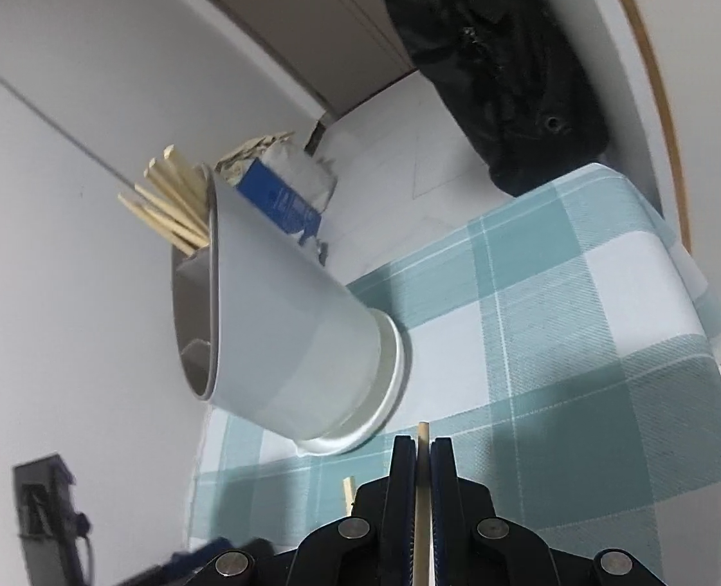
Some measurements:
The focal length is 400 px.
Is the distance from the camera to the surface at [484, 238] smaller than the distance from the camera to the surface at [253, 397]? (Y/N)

N.

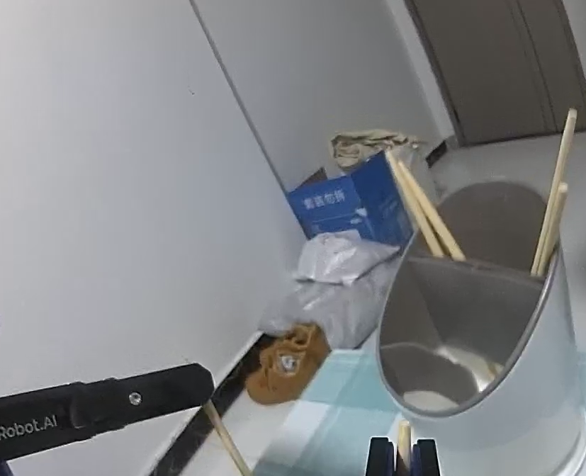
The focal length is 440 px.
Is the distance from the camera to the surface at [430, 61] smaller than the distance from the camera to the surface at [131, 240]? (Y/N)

N.

